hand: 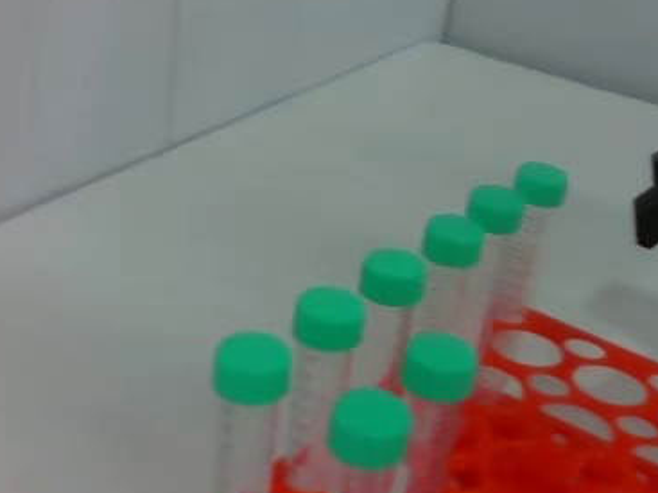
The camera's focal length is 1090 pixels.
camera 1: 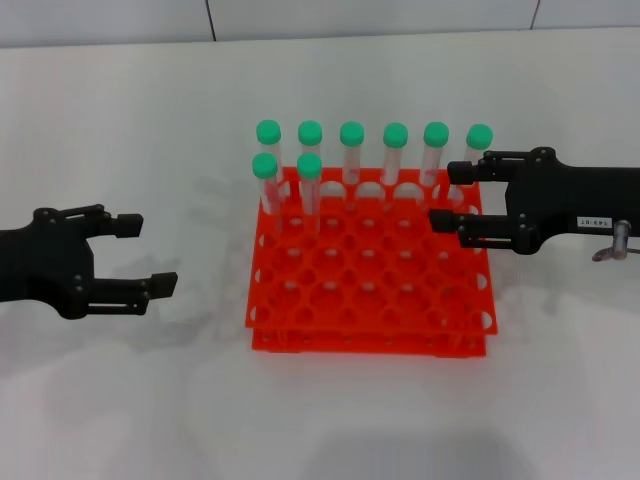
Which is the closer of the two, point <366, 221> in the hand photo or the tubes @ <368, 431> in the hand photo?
Of the tubes @ <368, 431> in the hand photo and point <366, 221> in the hand photo, the one nearer the lens is the tubes @ <368, 431> in the hand photo.
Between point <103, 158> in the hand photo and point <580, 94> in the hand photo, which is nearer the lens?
Of point <580, 94> in the hand photo and point <103, 158> in the hand photo, the shallower in depth is point <103, 158> in the hand photo.
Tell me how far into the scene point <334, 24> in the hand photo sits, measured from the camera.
The z-distance from the camera to point <334, 24> in the hand photo is 828 millimeters.
